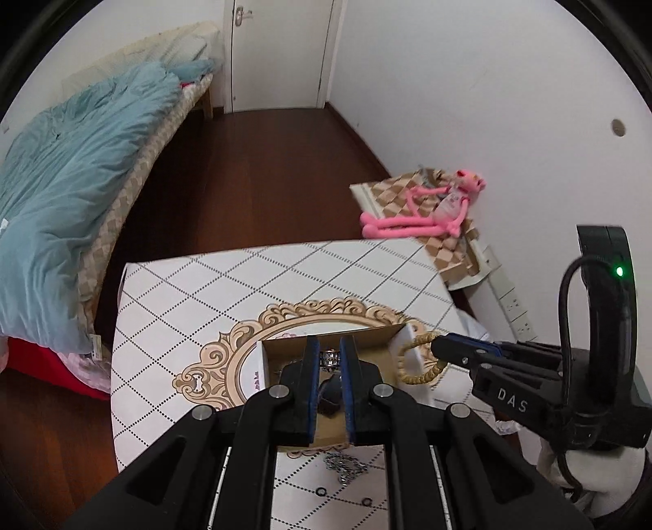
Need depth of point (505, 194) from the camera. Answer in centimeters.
60.7 cm from the camera.

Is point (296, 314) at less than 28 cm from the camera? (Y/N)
N

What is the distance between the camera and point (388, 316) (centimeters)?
Looks like 37.0 cm.

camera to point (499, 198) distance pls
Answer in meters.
Point (499, 198) sits about 0.635 m away.

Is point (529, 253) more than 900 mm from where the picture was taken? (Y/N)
N

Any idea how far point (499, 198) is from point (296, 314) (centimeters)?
Best guess: 72.7 cm.

